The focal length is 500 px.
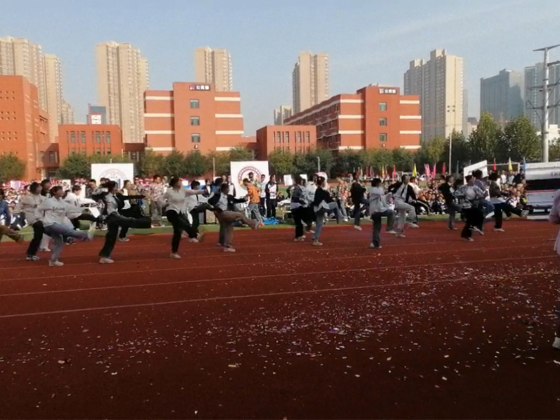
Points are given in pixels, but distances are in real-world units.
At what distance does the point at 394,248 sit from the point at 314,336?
6.80 m

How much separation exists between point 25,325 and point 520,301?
6347 millimetres

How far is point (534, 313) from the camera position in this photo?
6.19m

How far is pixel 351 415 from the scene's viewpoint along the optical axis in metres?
3.69

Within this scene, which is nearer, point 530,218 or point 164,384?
point 164,384

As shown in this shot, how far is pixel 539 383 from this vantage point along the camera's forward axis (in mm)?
4172

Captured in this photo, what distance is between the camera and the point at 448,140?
3074 inches

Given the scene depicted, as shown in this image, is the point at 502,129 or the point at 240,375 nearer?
the point at 240,375

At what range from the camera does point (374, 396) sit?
13.1 feet

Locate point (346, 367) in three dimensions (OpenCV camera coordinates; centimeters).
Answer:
(61, 143, 456)

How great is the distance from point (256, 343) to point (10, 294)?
4.70 meters

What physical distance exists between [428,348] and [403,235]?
918 centimetres

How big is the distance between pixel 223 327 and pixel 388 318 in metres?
1.97

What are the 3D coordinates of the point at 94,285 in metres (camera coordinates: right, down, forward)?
(-3.09, 1.25, 8.24)

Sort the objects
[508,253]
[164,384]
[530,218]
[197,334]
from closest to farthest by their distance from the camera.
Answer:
[164,384]
[197,334]
[508,253]
[530,218]

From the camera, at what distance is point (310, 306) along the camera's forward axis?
21.8ft

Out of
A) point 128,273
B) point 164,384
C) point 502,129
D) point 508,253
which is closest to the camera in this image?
point 164,384

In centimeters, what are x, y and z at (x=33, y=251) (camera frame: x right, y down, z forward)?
(-545, 91, 1096)

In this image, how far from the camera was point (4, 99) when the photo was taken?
7468cm

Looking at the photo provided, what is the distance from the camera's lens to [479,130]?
6602cm

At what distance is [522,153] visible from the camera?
199 ft

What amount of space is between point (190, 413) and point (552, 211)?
384 cm
